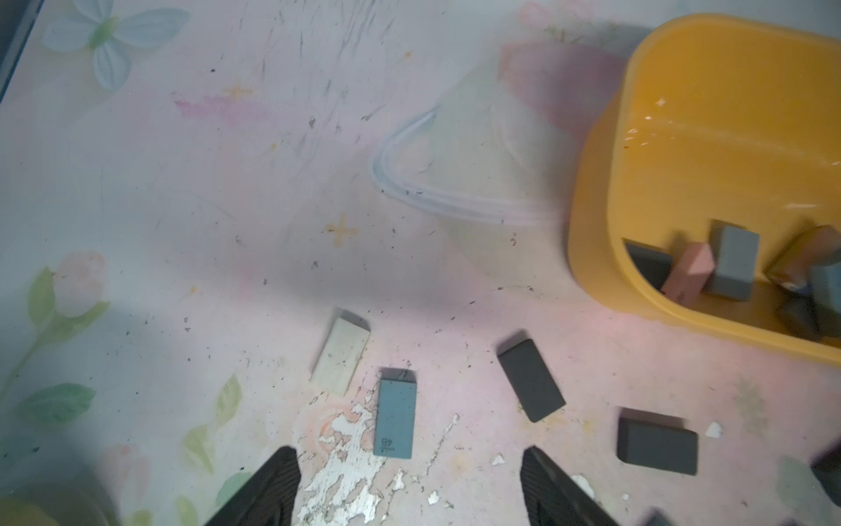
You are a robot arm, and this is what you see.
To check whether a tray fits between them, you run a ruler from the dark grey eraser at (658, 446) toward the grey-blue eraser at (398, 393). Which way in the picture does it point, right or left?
left
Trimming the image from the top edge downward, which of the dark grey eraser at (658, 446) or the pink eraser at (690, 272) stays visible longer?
the dark grey eraser
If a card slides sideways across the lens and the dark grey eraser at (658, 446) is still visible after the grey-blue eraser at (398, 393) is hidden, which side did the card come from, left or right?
left
